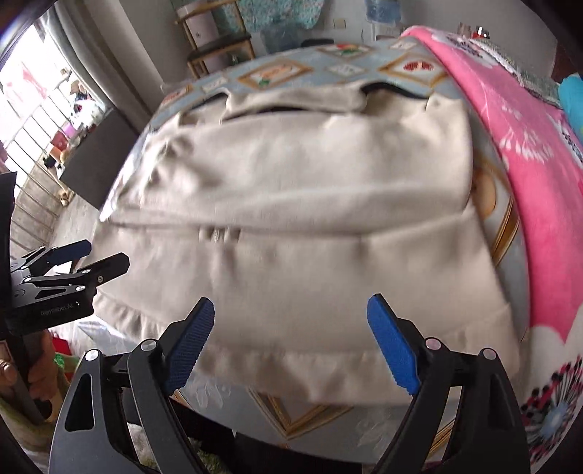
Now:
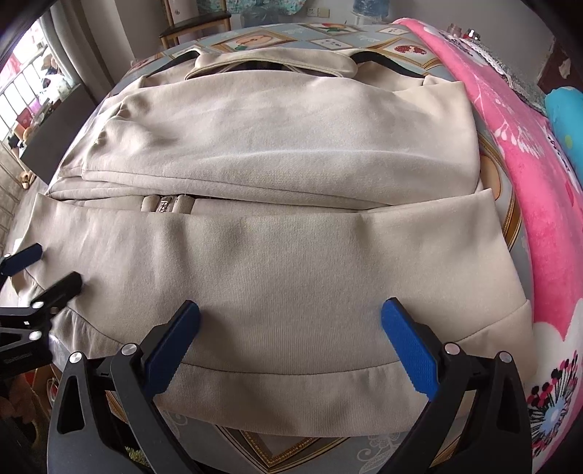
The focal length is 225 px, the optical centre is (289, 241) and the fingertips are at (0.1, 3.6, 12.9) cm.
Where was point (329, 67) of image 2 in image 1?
[341, 105]
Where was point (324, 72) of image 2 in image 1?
[336, 110]
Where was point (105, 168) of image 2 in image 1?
[163, 205]
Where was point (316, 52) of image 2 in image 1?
[329, 90]
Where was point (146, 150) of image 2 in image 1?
[198, 191]
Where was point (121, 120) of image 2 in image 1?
[170, 160]
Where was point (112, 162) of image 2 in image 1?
[169, 200]
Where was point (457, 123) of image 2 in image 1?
[454, 146]
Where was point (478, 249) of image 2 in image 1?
[460, 262]
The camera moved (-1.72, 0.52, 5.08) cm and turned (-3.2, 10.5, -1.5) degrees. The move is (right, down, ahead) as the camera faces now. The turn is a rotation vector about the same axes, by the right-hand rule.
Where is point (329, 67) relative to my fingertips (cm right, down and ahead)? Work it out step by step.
In image 1: (341, 105)
Lens distortion: noticeable, but triangulation still works here
Without the rotation = (341, 105) rotated by (3.2, -10.5, 1.5) degrees = (304, 92)
Disparity in x = 304 − 329 = -25 px
Pixels from centre = 304 − 289 = 15 px
Depth = (focal length × move right − pixels from centre × move ahead) / disparity = (225 × (-1.72) − 15 × 5.08) / (-25) = (-387 − 76.2) / (-25) = -463.2 / (-25) = 18.5 cm
Right of the camera ≈ 4.4 cm
Down from the camera ≈ -18.7 cm
From the fingertips = (right, down, depth) − fingertips = (4.4, -18.7, 18.5) − (0.1, 3.6, 12.9) = (4.3, -22.3, 5.6) cm
Between the fingers? no
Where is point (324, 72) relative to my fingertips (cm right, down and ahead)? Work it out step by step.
In image 1: (336, 110)
Lens distortion: too large to triangulate
Depth ≈ 18.1 cm
Right of the camera ≈ 3.6 cm
Down from the camera ≈ -17.4 cm
From the fingertips = (right, down, depth) − fingertips = (3.6, -17.4, 18.1) − (0.1, 3.6, 12.9) = (3.5, -21.0, 5.2) cm
Between the fingers? no
